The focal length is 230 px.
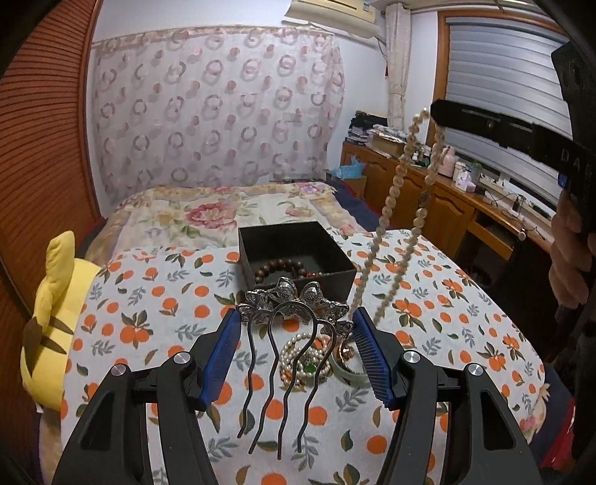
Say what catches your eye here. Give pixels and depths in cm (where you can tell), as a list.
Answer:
- dark brown wooden bead bracelet [279, 267]
- long cream pearl-bead necklace [395, 185]
- orange-print tablecloth [155, 298]: 26.6 cm

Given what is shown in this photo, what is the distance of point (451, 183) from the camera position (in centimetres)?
131.0

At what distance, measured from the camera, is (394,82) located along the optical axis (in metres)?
1.69

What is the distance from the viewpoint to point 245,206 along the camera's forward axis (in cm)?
118.4

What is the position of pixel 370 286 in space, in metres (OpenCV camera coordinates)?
(0.112, 0.067, 0.338)

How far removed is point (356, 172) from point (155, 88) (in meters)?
1.91

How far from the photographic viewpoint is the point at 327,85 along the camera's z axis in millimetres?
1815

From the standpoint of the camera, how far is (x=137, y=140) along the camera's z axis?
1484mm

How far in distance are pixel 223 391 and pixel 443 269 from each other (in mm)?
435

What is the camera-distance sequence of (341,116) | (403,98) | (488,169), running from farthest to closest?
1. (341,116)
2. (403,98)
3. (488,169)

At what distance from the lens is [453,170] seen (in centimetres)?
140.6

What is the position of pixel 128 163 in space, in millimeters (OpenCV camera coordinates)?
(-1487, -721, 1545)

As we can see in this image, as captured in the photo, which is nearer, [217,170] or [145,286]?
[145,286]

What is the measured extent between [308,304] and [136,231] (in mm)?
991

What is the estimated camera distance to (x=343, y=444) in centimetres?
14.6

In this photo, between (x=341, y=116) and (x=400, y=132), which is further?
(x=341, y=116)

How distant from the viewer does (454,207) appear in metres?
1.21

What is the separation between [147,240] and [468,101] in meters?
2.36
